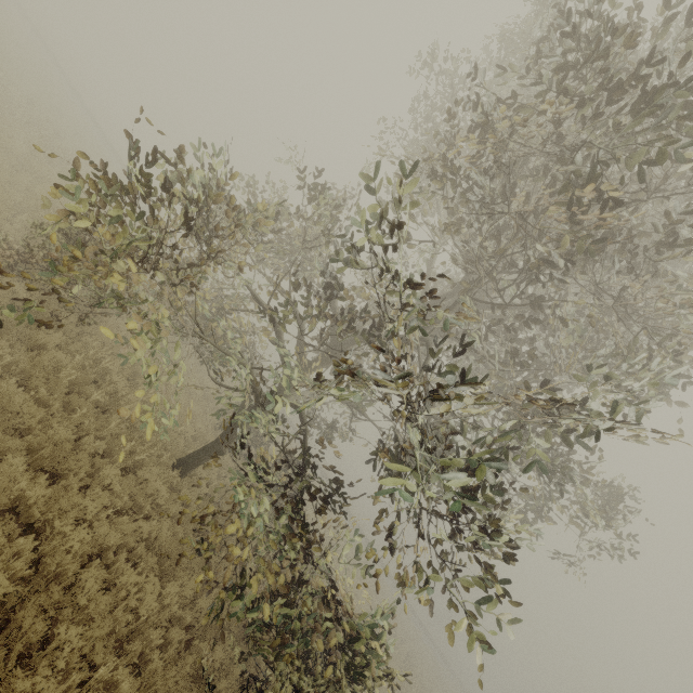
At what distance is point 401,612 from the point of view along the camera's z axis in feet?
105

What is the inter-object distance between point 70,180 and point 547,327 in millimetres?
9773

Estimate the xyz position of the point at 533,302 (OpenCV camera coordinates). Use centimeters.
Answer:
(325, -76, 603)

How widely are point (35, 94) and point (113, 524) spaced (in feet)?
86.9

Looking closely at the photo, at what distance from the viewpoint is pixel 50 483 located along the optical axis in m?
6.33

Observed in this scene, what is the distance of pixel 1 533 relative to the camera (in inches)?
188

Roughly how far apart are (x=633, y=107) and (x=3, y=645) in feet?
31.8

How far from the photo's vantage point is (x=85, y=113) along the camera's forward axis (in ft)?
102

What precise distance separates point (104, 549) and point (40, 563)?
144 centimetres

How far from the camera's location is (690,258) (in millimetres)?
4680

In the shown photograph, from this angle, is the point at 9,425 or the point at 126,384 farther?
the point at 126,384

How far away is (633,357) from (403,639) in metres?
30.5

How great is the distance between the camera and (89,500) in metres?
6.28

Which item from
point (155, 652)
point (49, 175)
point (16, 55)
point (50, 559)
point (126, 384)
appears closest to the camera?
point (50, 559)

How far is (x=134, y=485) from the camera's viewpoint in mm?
8086

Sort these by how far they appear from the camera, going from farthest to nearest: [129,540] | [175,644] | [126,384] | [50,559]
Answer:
[126,384] → [129,540] → [175,644] → [50,559]

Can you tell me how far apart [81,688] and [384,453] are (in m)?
5.40

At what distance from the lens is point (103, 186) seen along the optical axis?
4.79 m

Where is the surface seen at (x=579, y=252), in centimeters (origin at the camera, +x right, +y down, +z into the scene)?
(303, -122, 450)

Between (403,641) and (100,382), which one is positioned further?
(403,641)

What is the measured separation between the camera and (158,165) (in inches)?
275

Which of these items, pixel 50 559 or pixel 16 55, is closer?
pixel 50 559
